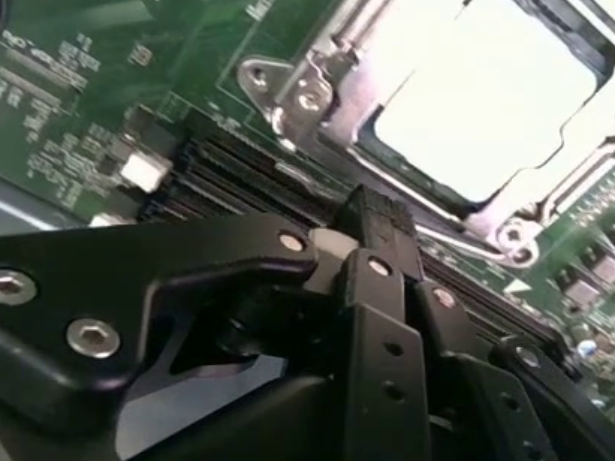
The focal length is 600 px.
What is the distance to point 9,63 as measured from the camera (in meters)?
0.147

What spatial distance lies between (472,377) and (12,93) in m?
0.129

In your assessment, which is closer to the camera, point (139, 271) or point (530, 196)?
point (139, 271)

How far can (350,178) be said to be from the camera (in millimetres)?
162

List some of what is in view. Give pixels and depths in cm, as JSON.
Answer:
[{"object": "cpu", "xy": [482, 87], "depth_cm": 14.3}, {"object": "green motherboard", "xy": [92, 65], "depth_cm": 14.7}]

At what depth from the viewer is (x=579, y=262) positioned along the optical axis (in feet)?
0.596

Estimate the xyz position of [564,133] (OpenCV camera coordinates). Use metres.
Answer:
(0.066, -0.025, 0.151)

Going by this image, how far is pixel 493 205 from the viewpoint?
0.164 meters

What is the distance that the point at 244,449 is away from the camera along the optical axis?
0.238 feet

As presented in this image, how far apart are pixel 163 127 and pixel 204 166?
0.021 metres

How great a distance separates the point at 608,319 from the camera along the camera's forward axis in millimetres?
196

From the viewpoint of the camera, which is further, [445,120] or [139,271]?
[445,120]

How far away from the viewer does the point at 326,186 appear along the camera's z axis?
165 mm

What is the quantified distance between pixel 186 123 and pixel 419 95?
0.059 meters

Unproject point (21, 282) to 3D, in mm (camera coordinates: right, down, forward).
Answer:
(-37, 7, 77)

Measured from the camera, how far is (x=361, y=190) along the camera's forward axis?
0.505ft

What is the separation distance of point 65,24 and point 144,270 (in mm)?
82

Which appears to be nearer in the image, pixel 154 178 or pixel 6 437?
pixel 6 437
